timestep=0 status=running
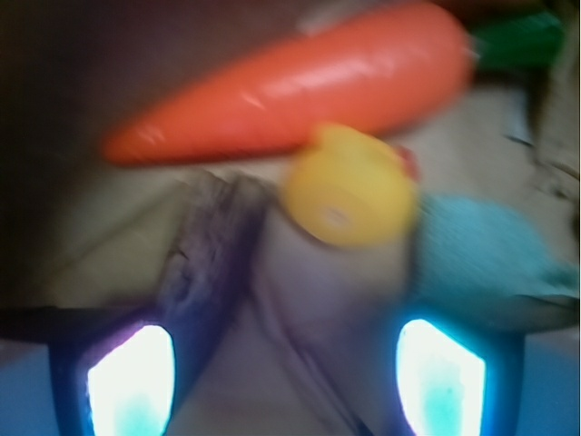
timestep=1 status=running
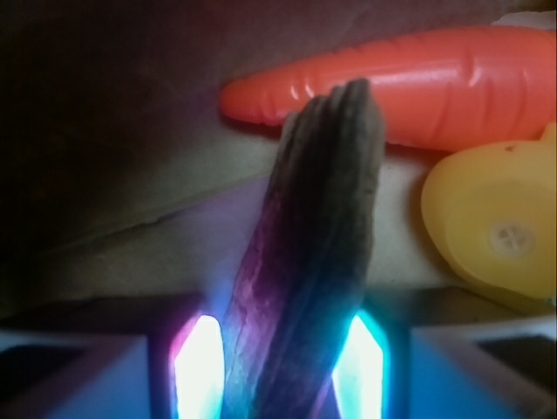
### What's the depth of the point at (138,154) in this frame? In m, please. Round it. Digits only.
0.05

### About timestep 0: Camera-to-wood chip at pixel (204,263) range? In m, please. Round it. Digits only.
0.08

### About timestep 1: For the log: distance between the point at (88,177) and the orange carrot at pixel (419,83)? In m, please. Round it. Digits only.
0.06

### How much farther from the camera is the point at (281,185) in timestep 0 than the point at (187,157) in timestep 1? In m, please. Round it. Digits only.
0.03

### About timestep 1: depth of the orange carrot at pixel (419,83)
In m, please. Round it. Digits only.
0.05

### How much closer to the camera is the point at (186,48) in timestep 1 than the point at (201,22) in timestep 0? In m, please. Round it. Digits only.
0.02

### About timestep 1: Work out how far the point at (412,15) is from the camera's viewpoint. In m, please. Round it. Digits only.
0.05

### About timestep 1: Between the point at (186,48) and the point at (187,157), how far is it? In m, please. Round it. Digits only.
0.02

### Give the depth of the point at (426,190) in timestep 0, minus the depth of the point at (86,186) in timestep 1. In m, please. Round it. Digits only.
0.03

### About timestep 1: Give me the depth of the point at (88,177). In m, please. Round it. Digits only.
0.05

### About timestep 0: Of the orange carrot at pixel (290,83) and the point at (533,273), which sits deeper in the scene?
point at (533,273)

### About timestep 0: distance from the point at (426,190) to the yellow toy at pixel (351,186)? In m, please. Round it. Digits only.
0.04

